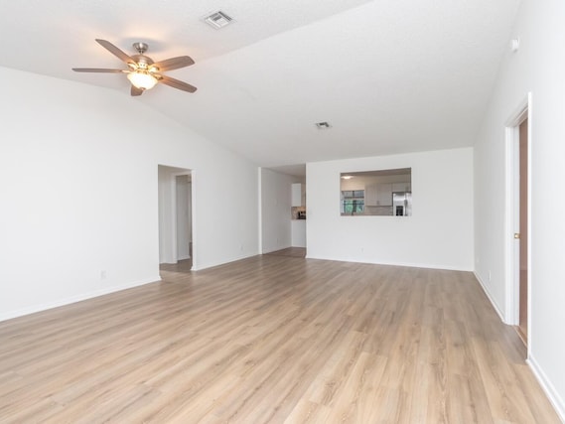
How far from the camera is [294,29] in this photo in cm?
300

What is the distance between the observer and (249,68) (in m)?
3.74

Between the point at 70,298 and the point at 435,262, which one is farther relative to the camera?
the point at 435,262

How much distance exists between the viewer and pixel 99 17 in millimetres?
2574

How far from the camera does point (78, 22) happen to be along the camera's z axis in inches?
103

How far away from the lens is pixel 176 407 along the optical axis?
1.80 metres

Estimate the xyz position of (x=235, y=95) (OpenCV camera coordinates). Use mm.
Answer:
(-719, -1769, 4482)

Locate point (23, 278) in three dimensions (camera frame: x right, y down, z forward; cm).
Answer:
(-312, 80, 342)

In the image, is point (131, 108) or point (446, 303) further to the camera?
point (131, 108)

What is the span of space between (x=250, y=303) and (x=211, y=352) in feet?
4.54

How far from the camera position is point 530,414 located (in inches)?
70.6

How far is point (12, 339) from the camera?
2766 mm

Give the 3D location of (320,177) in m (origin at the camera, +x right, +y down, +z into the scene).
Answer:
(0.93, -0.87, 7.50)

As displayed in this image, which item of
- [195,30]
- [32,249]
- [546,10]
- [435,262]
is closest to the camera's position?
[546,10]

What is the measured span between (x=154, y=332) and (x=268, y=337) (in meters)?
1.17

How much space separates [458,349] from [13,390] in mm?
3435

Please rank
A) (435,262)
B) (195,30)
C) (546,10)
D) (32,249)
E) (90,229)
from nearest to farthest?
(546,10), (195,30), (32,249), (90,229), (435,262)

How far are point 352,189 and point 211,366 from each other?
780cm

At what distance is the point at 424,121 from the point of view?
4910mm

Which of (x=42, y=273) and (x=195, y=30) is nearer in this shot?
(x=195, y=30)

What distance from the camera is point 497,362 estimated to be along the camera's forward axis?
2.39 m

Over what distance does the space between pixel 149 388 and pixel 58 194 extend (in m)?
3.08

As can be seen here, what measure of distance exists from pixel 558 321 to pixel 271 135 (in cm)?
498
